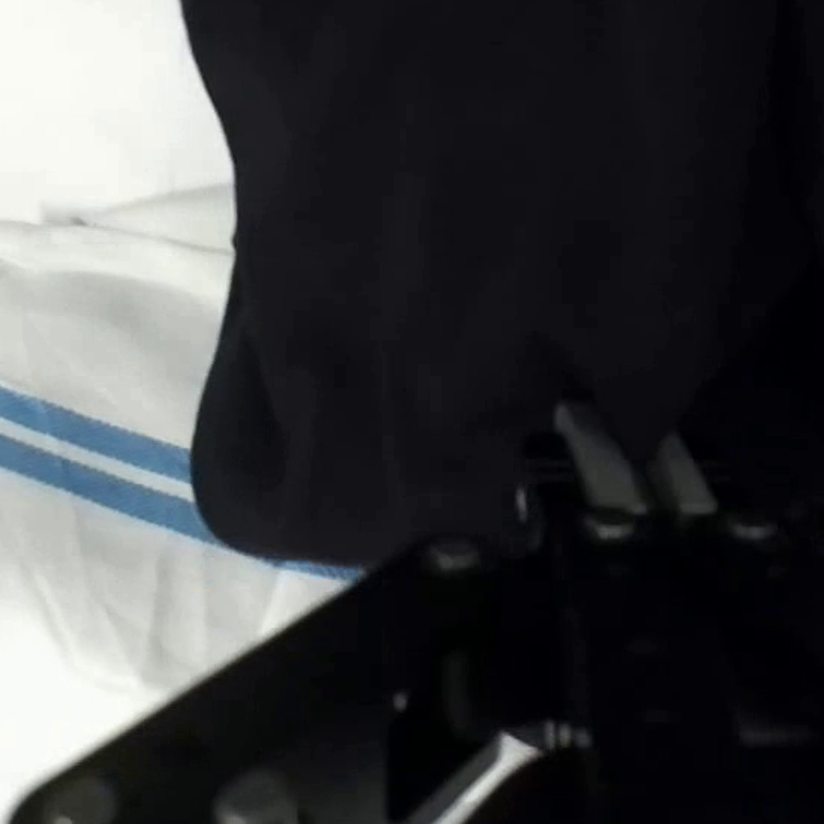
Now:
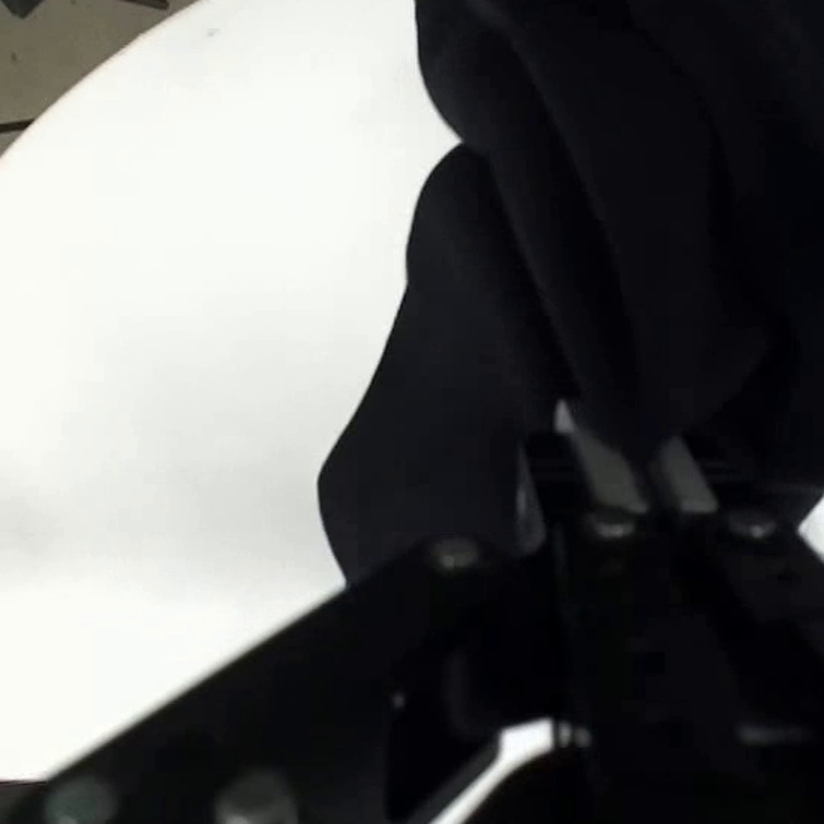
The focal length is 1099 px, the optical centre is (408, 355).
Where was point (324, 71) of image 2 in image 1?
out of view
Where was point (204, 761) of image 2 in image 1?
on the gripper
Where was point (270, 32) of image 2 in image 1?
out of view
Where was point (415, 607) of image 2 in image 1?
on the gripper
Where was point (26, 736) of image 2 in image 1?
out of view
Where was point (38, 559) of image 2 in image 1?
out of view
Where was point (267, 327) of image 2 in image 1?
out of view
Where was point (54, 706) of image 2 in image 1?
out of view
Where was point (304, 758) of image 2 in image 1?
on the gripper
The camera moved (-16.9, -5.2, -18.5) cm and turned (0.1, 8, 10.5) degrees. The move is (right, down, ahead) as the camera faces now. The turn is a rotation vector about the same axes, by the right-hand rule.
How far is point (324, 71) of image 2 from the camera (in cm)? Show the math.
Match in image 1: out of view, so can't triangulate
Depth ≈ 51.2 cm
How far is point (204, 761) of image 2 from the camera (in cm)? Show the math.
Match in image 1: it moves with the camera, so can't triangulate
Depth ≈ 8.9 cm
